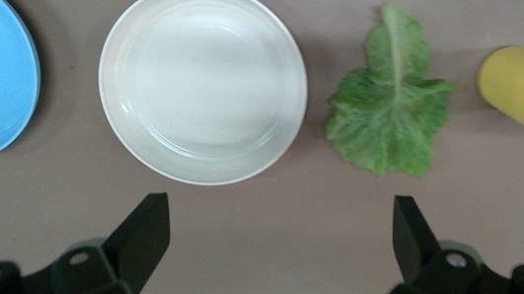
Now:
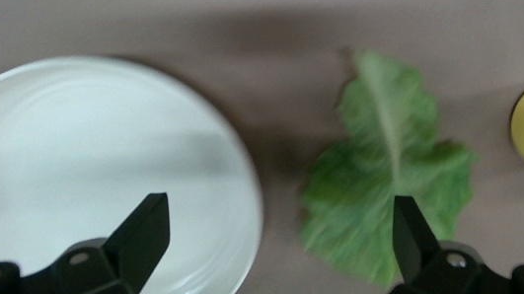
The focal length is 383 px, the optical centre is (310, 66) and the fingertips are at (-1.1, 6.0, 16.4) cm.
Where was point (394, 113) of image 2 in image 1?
[401, 48]
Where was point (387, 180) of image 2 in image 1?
[390, 95]
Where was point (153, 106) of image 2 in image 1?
[246, 19]
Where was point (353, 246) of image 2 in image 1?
[362, 140]
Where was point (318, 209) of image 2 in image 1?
[341, 109]
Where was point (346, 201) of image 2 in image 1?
[361, 106]
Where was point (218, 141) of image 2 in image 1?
[284, 47]
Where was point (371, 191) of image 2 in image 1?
[379, 102]
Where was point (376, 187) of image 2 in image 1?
[382, 100]
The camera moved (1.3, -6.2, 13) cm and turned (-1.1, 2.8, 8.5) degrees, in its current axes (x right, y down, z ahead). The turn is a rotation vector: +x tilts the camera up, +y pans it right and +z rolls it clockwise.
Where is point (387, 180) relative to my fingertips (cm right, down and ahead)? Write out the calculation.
In image 1: (390, 95)
Lens distortion: small
Corrected for the turn = (390, 95) rotated by (1.1, -2.8, -8.5) degrees = (373, 77)
Disparity in y = 77 - 180 = -103 px
Pixels from centre = 77 - 66 = 11 px
Depth = (focal length * move down - pixels from centre * move ahead) / disparity = (383 * (-6.2) - 11 * 13) / (-103) = (-2374.6 - 143) / (-103) = -2517.6 / (-103) = 24.4 cm
Right of the camera = (x - centre x) * depth / focal length = (387 - 310) * 24.4 / 383 = 4.9 cm
Down from the camera = (y - centre y) * depth / focal length = (180 - 66) * 24.4 / 383 = 7.3 cm
From the fingertips = (right, down, depth) - fingertips = (4.9, 7.3, 24.4) - (-1.1, 6.0, 16.4) = (6.0, 1.3, 8.0) cm
Between the fingers? no
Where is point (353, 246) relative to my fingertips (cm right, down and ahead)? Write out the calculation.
In image 1: (362, 140)
Lens distortion: small
Corrected for the turn = (362, 140) rotated by (1.1, -2.8, -8.5) degrees = (353, 125)
Disparity in y = 125 - 246 = -121 px
Pixels from centre = 125 - 66 = 59 px
Depth = (focal length * move down - pixels from centre * move ahead) / disparity = (383 * (-6.2) - 59 * 13) / (-121) = (-2374.6 - 767) / (-121) = -3141.6 / (-121) = 26.0 cm
Right of the camera = (x - centre x) * depth / focal length = (353 - 310) * 26.0 / 383 = 2.9 cm
Down from the camera = (y - centre y) * depth / focal length = (246 - 66) * 26.0 / 383 = 12.2 cm
From the fingertips = (right, down, depth) - fingertips = (2.9, 12.2, 26.0) - (-1.1, 6.0, 16.4) = (4.0, 6.2, 9.6) cm
Between the fingers? no
